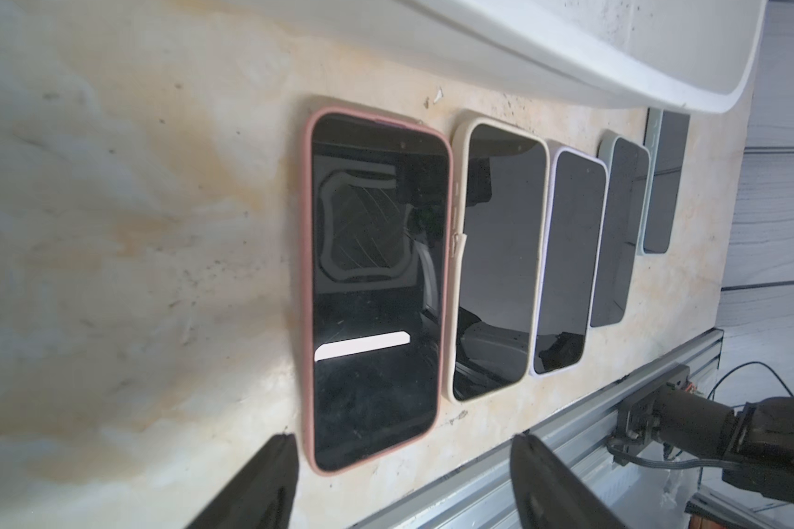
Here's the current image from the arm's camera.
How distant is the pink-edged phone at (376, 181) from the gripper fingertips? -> 9.3 centimetres
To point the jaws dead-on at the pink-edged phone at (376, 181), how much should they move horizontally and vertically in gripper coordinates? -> 0.7 centimetres to the left; 5.5 centimetres up
